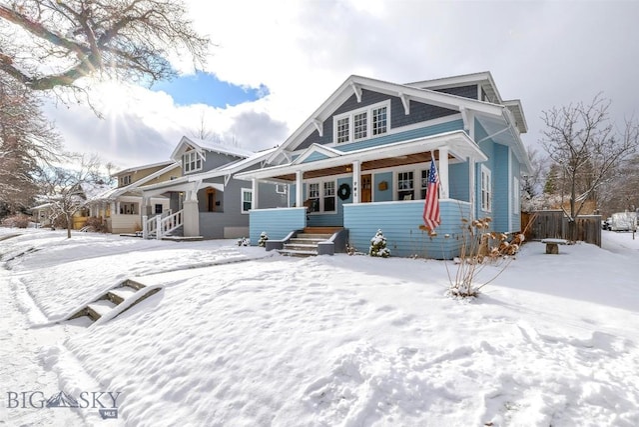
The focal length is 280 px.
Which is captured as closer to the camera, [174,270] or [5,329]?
[5,329]

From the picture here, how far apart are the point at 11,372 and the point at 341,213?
1031 cm

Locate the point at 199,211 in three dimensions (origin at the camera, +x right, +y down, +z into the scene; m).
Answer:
(-7.60, -0.13, 17.73)

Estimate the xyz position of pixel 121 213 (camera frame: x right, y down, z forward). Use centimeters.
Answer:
(-1831, 0, 2594)

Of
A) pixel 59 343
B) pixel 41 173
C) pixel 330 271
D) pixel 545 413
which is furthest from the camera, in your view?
pixel 41 173

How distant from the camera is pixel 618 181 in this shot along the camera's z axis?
2505 centimetres

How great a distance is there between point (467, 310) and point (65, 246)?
1732cm

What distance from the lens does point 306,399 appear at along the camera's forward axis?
2.21 metres

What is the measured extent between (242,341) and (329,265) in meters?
3.77

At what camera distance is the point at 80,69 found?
31.3 ft

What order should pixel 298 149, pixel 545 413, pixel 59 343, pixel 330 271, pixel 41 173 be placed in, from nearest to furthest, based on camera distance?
pixel 545 413, pixel 59 343, pixel 330 271, pixel 298 149, pixel 41 173

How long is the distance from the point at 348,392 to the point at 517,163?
1650 cm

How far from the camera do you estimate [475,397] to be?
6.76 feet

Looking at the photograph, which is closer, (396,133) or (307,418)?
(307,418)

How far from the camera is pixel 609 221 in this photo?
30.9 m

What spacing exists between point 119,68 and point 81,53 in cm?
137

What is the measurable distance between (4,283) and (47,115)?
26.3ft

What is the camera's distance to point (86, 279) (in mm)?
7012

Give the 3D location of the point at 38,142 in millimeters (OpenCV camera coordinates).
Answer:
(-13129, -3311, 13117)

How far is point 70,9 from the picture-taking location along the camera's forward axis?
8.64m

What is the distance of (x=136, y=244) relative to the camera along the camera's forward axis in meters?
13.8

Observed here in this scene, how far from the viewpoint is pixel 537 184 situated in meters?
30.9

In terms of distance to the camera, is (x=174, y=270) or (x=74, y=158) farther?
(x=74, y=158)
